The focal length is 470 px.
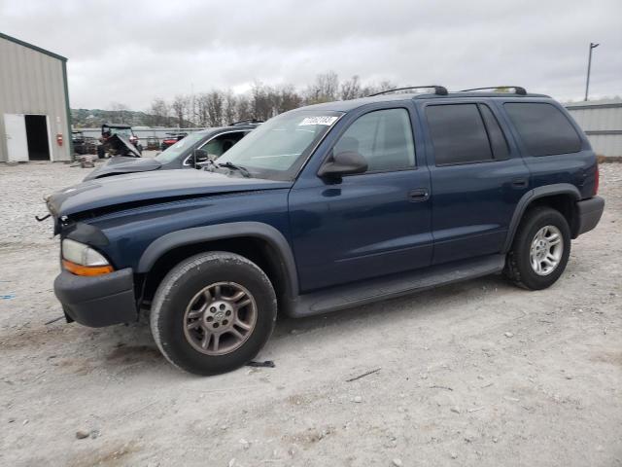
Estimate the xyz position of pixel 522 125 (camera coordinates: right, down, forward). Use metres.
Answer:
(1.99, -1.02, 4.43)

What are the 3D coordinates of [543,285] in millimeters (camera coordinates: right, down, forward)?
(2271, 507, 4586)

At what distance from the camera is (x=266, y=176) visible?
3504 mm

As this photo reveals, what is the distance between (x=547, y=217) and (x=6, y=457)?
179 inches

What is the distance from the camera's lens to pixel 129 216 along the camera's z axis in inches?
114

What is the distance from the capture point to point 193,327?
3055 mm

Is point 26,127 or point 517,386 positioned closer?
point 517,386

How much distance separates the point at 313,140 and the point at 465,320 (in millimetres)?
1967

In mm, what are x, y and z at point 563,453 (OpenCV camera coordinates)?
(1254, 1095, 2338)

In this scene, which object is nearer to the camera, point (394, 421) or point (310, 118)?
point (394, 421)

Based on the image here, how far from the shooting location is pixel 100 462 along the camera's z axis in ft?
7.73

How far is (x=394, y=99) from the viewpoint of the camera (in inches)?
153

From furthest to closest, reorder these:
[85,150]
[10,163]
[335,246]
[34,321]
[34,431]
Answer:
[85,150] > [10,163] > [34,321] > [335,246] > [34,431]

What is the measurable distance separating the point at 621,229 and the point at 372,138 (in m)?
5.39

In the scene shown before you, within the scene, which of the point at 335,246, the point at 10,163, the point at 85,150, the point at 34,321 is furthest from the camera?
the point at 85,150

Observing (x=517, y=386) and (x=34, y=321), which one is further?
(x=34, y=321)

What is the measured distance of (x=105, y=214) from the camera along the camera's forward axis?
9.59ft

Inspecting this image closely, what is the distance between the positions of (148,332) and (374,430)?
2.15 meters

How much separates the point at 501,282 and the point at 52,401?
4113mm

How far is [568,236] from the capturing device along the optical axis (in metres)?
4.68

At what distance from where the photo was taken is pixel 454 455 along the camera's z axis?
2.34 meters

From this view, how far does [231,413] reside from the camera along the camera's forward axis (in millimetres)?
2732

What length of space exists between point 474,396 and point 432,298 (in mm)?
1713
